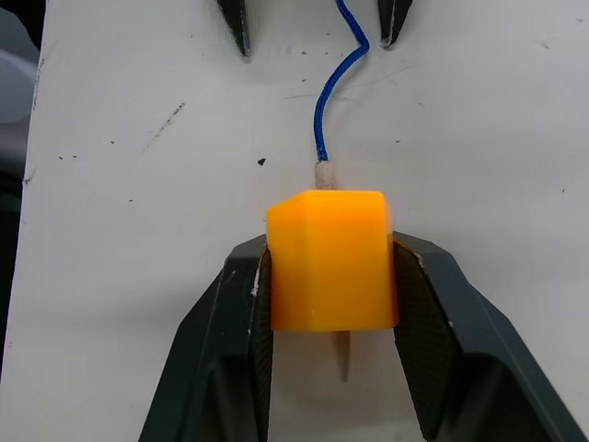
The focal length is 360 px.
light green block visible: no
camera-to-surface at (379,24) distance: 123 millimetres
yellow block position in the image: (332,260)
